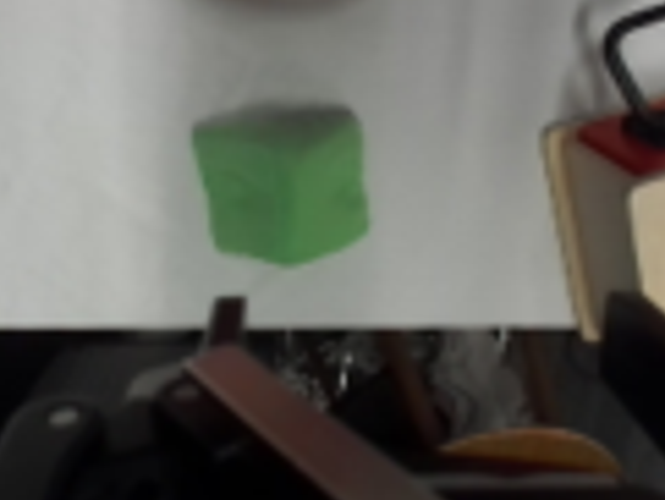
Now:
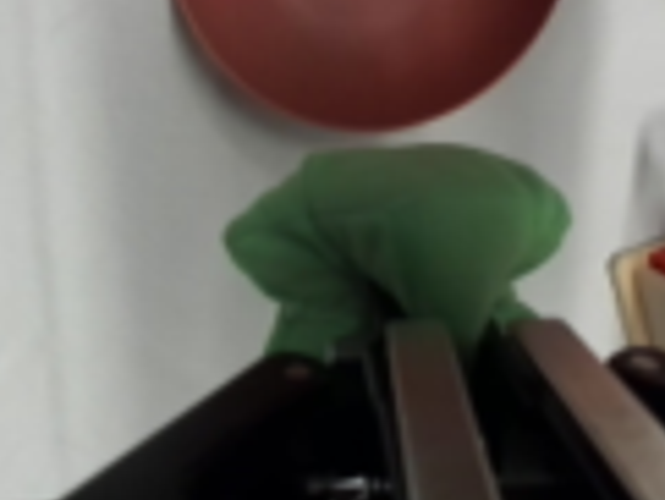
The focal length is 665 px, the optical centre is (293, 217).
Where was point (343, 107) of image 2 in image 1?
out of view
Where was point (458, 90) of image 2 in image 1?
out of view
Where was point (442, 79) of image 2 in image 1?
out of view
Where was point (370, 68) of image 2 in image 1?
out of view
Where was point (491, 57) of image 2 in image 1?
out of view
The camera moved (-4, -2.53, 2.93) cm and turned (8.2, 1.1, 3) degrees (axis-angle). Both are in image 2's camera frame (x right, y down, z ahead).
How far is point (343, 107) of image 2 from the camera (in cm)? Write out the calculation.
In image 1: out of view, so can't triangulate
Depth by eye ≈ 30.7 cm
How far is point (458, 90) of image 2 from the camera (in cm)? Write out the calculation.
In image 1: out of view, so can't triangulate
Depth by eye ≈ 29.9 cm
